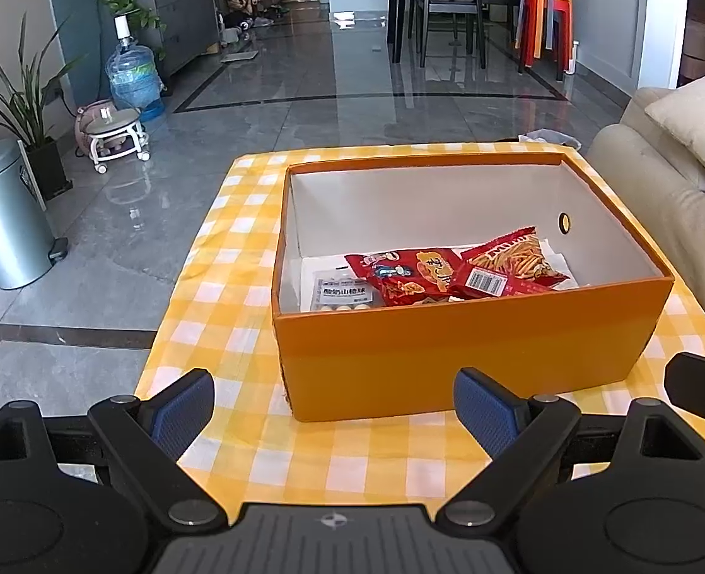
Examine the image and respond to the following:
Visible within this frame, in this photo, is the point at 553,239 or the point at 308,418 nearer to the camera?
the point at 308,418

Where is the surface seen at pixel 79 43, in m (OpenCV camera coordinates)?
(-1.436, -1.271, 1.931)

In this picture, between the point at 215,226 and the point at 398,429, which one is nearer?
the point at 398,429

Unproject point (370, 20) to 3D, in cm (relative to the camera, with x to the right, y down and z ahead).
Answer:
(19.9, -262.2, 413.1)

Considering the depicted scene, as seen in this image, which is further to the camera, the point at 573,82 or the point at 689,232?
the point at 573,82

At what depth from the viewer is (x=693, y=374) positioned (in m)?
0.123

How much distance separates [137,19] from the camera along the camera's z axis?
2.111 meters

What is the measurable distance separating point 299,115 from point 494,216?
69.52 inches

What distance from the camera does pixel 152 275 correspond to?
118.1 cm

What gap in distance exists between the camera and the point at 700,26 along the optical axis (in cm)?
223.0

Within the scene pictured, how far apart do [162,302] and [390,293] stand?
84.5 cm

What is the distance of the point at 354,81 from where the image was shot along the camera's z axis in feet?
8.114

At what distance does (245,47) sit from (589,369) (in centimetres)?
387.3

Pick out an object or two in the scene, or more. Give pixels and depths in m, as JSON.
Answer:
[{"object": "white packet", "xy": [344, 292], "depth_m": 0.436}, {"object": "yellow checked tabletop", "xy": [237, 245], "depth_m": 0.546}, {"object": "orange box", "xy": [464, 346], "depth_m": 0.308}]

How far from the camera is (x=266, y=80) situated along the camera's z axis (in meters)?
2.584

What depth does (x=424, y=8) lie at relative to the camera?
251.5 cm

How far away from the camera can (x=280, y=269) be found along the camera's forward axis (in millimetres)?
334

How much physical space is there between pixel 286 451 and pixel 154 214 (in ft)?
4.239
